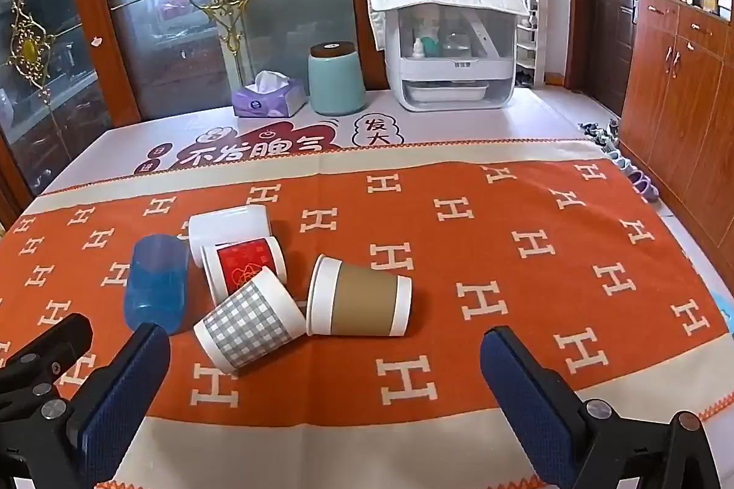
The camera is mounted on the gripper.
With a horizontal ruler's zero at the left edge of the photo, which has the smaller reading, the white appliance seen at (445, 19) or the red paper cup seen at (231, 265)? Answer in JSON.
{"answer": "the red paper cup"}
In the camera image, is it false that the blue plastic cup seen at (160, 259) isn't on the white appliance seen at (445, 19)'s right? Answer in JSON.
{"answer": "no"}
Which side should I shove the red paper cup seen at (231, 265) from, right or left, so it slides out of the frame across the closer side edge? Answer in JSON.
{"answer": "right"}
If this image were a map with north pointing down, which of the blue plastic cup seen at (160, 259) or the teal canister seen at (337, 85) would lie further north? Answer in JSON.
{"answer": "the blue plastic cup"}
Knock the blue plastic cup seen at (160, 259) into the teal canister seen at (337, 85): which way does the teal canister seen at (337, 85) go on camera, right or left? Answer in JSON.
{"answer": "right"}
